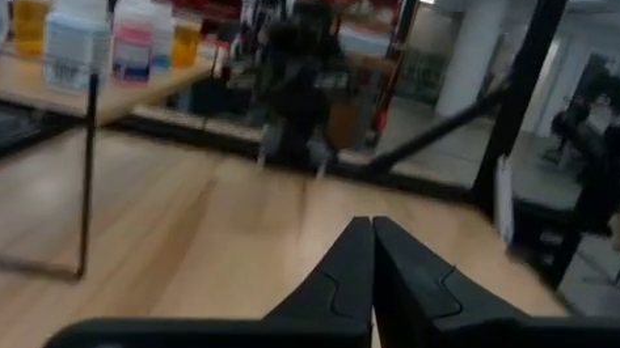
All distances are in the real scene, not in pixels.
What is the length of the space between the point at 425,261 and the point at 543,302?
20.97 inches

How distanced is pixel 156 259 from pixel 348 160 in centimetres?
49.2

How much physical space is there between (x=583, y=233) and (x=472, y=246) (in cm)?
34.0

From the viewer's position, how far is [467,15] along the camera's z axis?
4276 mm

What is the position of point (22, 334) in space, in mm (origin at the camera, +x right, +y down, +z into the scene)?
(-200, 112, 309)

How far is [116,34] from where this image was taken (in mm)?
451

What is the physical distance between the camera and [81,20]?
0.368 m

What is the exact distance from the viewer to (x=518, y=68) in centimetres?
69.1

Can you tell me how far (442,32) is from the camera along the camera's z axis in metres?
4.256

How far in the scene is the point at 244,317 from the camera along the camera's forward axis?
0.377 m

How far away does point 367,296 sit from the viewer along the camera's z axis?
2.60 inches

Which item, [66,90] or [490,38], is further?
[490,38]

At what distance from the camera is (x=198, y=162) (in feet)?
2.281

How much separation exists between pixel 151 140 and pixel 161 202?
24.2 centimetres

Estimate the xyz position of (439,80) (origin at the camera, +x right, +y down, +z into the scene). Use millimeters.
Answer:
(1394, -1005, 4443)

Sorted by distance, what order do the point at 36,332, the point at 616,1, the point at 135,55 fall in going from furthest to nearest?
the point at 616,1
the point at 135,55
the point at 36,332

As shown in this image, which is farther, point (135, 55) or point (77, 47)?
point (135, 55)

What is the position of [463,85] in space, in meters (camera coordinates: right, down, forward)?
(1.669, -0.962, 4.487)

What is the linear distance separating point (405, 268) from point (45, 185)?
0.551m

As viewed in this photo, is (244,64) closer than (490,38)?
Yes

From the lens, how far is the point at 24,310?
33.0 centimetres

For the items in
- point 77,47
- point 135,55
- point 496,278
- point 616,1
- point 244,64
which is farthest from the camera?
point 616,1

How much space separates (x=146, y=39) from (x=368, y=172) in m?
0.448
